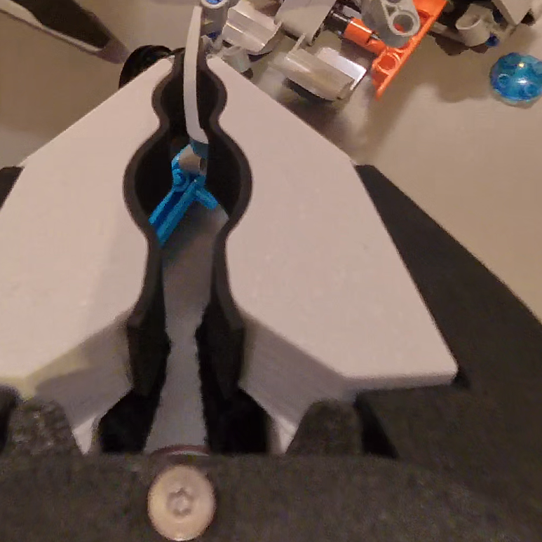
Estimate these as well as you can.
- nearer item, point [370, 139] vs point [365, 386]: Point [365, 386]
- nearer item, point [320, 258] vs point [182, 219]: Point [320, 258]
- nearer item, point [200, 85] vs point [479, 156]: Point [200, 85]
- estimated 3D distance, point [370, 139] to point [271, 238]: 12cm
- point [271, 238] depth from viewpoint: 8cm
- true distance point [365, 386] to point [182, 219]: 14cm
